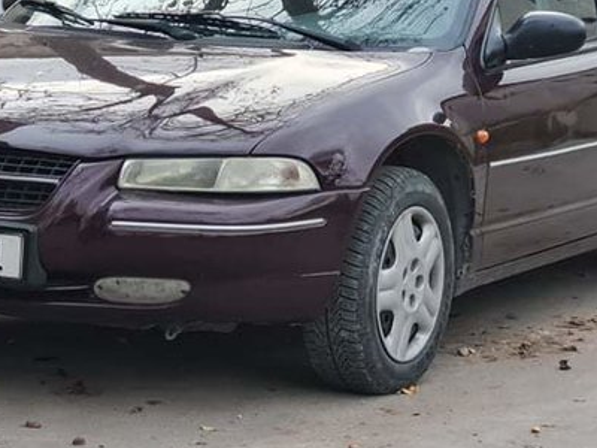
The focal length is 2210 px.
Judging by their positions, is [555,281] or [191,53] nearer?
[191,53]

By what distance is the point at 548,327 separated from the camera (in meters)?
7.62

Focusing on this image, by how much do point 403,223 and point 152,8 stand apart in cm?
131

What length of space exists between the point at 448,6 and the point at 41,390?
1.80 metres

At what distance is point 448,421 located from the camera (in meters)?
6.30

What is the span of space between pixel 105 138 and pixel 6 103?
41 centimetres

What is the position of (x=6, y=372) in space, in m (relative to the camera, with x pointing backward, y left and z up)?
(-6.73, 0.89, -0.45)

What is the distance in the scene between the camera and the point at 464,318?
7.74m

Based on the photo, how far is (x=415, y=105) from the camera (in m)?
6.58

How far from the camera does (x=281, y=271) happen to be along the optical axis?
611 centimetres

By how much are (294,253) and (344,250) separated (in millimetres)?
201

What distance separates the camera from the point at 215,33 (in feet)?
23.0

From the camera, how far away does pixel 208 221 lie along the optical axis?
6.01 m

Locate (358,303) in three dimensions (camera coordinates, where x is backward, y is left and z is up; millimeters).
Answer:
(-6311, -172, -228)

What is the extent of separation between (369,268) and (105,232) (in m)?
0.81

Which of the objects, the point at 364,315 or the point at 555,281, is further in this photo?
the point at 555,281

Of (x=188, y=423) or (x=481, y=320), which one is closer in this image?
(x=188, y=423)

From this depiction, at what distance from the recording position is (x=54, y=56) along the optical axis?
6.84 metres

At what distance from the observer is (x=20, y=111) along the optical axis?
6268 mm

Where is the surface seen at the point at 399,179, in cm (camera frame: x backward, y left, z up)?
(-649, -30, 13)

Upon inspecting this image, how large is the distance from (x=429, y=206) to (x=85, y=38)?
4.30 ft
